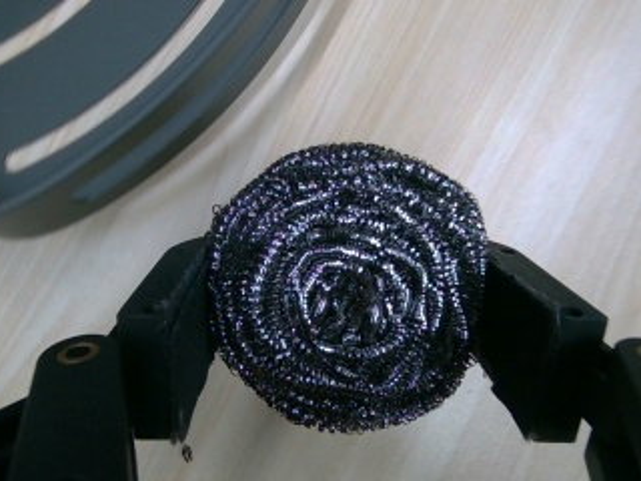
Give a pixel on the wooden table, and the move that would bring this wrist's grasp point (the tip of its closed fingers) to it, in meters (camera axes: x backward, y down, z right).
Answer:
(579, 131), offset (-0.056, -0.049, 0.095)

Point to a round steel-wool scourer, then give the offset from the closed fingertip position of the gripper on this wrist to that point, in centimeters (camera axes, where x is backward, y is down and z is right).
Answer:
[351, 301], offset (3.1, 0.4, 0.1)

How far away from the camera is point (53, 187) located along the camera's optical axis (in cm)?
12.2

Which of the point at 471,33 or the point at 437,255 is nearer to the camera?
the point at 437,255

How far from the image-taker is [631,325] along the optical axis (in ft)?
0.549

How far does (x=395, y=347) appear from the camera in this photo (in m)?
0.084

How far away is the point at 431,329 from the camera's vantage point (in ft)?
0.279

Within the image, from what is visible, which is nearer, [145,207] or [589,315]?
[589,315]

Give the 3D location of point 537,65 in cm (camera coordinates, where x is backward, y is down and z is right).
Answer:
(-17.0, -6.7, 8.3)

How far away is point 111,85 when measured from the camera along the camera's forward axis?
162 millimetres

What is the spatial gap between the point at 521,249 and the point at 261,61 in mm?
121

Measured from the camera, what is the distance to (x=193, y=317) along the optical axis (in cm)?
7.9

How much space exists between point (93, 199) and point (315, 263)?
0.334 ft

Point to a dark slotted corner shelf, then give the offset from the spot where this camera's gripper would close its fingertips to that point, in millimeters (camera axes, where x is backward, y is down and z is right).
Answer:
(27, 111), offset (-46, -57, -117)

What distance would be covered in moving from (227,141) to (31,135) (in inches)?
2.96

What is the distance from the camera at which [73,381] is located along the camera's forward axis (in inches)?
2.30

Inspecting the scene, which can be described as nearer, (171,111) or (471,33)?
(171,111)

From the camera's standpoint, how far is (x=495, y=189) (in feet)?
0.548

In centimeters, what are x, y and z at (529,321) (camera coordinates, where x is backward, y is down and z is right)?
(-7.8, 1.4, 3.7)
